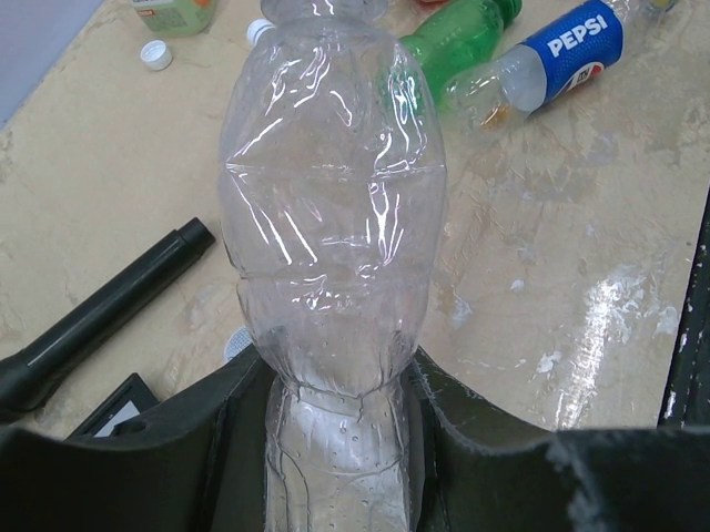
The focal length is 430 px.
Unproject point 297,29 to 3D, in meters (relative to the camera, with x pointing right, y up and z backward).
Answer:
(-0.015, 0.057, -0.101)

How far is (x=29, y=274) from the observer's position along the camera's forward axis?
41.1 cm

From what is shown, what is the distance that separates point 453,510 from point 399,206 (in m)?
0.059

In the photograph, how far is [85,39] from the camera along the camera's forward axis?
533mm

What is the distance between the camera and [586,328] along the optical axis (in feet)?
0.983

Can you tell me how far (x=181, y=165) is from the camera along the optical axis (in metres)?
0.425

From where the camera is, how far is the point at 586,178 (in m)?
0.340

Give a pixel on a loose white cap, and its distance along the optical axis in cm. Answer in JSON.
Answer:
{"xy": [156, 53], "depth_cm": 47.3}

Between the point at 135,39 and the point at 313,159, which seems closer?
the point at 313,159

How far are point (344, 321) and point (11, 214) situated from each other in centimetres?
51.1

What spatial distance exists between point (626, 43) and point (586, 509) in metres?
0.463

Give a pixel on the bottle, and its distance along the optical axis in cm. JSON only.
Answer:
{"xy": [333, 200], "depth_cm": 9.3}

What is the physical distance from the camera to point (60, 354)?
338 millimetres

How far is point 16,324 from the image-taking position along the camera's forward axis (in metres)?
0.392

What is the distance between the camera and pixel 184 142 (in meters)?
0.436

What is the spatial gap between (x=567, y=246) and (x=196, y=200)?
1.063 ft

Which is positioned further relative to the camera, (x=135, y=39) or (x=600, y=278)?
(x=135, y=39)

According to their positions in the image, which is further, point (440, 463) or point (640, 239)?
point (640, 239)

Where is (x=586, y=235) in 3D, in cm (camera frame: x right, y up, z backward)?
(16.9, 2.6, -32.4)
